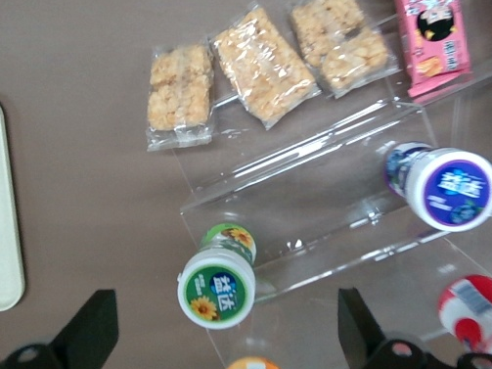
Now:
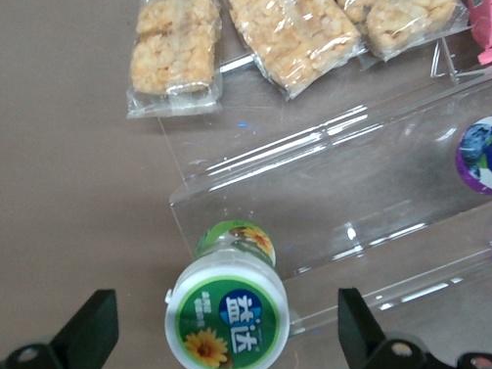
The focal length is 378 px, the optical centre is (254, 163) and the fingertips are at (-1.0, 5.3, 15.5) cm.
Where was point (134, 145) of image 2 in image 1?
[154, 165]
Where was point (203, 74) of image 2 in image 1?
[201, 116]
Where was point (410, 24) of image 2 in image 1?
[352, 71]
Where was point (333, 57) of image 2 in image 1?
[296, 97]
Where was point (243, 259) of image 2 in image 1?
[224, 254]
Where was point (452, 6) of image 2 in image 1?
[384, 56]
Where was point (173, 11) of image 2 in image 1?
[176, 66]
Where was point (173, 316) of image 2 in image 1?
[182, 289]
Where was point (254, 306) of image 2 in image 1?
[231, 282]
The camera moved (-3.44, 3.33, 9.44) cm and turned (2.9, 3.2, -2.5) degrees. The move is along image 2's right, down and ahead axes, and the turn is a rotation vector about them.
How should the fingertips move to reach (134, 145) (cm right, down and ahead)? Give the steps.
Match in image 1: (154, 165)
Lens distortion: small
Without the rotation = (154, 165) rotated by (-2.9, -3.2, 2.5) degrees = (130, 179)
Shift in y = 179 - 145 = 34 px
Pixels from centre = 179 - 163 = 16 px
Depth = (focal length · move down - pixels from centre · move ahead) / shift = (378 · 3.33 - 16 · 9.44) / 34 = (1258.74 - 151.04) / 34 = 1107.7 / 34 = 32.6 cm
Right of the camera = (x - centre x) · depth / focal length = (134 - 254) · 32.6 / 378 = -10.3 cm
Down from the camera = (y - centre y) · depth / focal length = (145 - 163) · 32.6 / 378 = -1.6 cm
From the fingertips = (right, down, depth) - fingertips = (-10.3, -1.6, 32.6) - (-1.0, 5.3, 15.5) = (-9.3, -6.9, 17.1) cm
Is that point where the fingertips would close? no
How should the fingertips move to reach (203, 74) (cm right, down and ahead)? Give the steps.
Match in image 1: (201, 116)
Lens distortion: small
Without the rotation = (201, 116) rotated by (-2.9, -3.2, 2.5) degrees = (181, 132)
Shift in y = 132 - 74 = 58 px
Pixels from centre = 132 - 163 = -31 px
Depth = (focal length · move down - pixels from centre · move ahead) / shift = (378 · 3.33 - (-31) · 9.44) / 58 = (1258.74 - (-292.64)) / 58 = 1551.38 / 58 = 26.7 cm
Right of the camera = (x - centre x) · depth / focal length = (203 - 254) · 26.7 / 378 = -3.6 cm
Down from the camera = (y - centre y) · depth / focal length = (74 - 163) · 26.7 / 378 = -6.3 cm
From the fingertips = (right, down, depth) - fingertips = (-3.6, -6.3, 26.7) - (-1.0, 5.3, 15.5) = (-2.6, -11.6, 11.2) cm
Is that point where the fingertips would close? no
